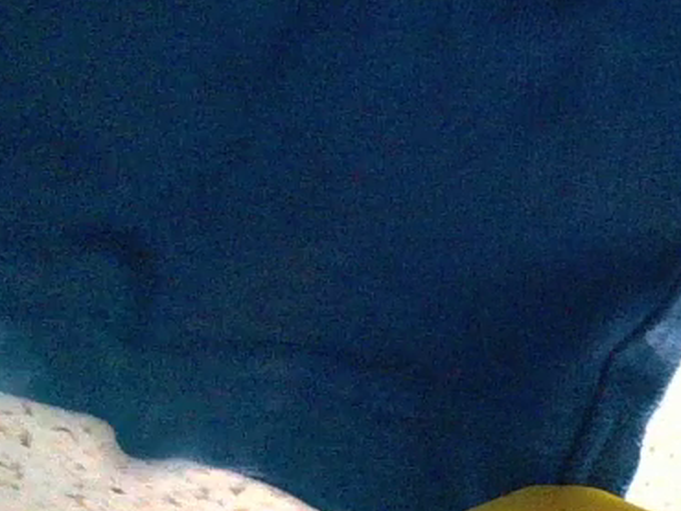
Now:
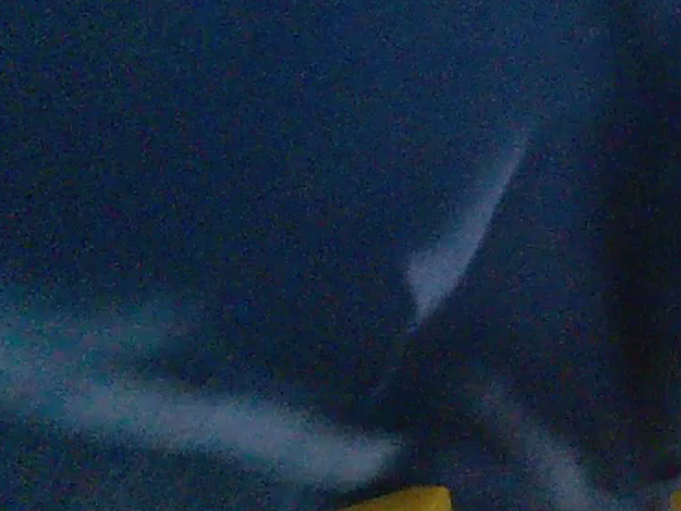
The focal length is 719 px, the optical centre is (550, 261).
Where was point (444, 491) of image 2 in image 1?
on the gripper
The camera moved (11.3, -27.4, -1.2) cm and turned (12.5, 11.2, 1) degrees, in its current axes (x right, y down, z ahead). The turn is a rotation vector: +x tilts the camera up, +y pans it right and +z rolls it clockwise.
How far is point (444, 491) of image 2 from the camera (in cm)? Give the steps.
In image 1: it moves with the camera, so can't triangulate
Estimated depth ~ 8.7 cm
